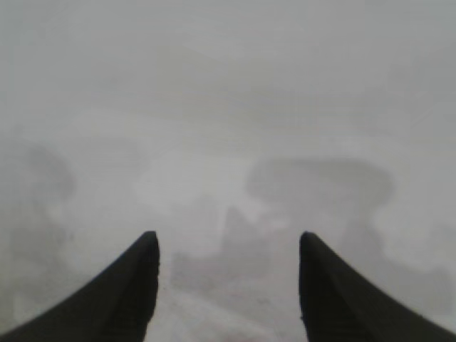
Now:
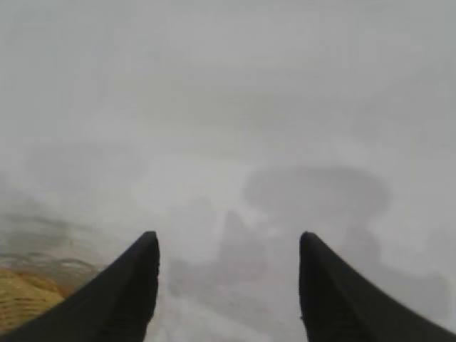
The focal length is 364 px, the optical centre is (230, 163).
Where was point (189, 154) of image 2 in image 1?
[191, 149]
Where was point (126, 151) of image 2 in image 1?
[128, 145]
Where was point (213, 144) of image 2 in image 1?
[214, 139]
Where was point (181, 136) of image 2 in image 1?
[182, 130]
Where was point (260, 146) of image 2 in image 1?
[261, 140]
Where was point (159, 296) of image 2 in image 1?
[161, 289]
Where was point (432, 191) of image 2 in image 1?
[434, 185]
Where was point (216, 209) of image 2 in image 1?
[217, 203]
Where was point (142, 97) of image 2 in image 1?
[143, 91]
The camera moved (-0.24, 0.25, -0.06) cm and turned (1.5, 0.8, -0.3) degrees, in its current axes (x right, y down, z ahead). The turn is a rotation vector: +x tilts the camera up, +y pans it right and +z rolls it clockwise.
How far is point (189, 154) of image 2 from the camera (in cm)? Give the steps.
Match in image 1: (191, 149)
Lens distortion: small
Without the rotation = (191, 149) rotated by (-1.5, -0.8, 0.3) degrees = (186, 158)
Parallax in y = 158 - 154 = 4 px, too small to triangulate
Depth ≈ 25.2 cm
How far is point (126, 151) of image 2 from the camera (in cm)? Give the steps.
Match in image 1: (128, 145)
Lens distortion: small
Without the rotation = (128, 145) rotated by (-1.5, -0.8, 0.3) degrees = (123, 154)
Parallax in x = 123 - 126 = -3 px, too small to triangulate
Depth ≈ 26.4 cm
